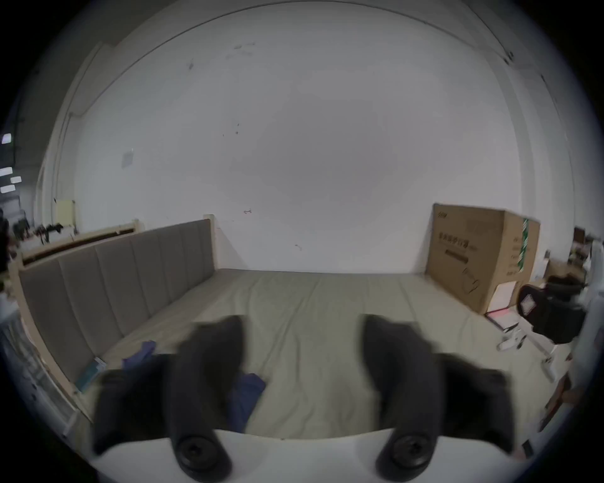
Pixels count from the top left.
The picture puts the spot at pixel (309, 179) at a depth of 103.1 centimeters.
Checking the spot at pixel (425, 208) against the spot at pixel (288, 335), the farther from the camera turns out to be the spot at pixel (425, 208).
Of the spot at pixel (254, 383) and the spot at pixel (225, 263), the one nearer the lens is the spot at pixel (254, 383).
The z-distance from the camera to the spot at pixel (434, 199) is 99.1 centimeters.
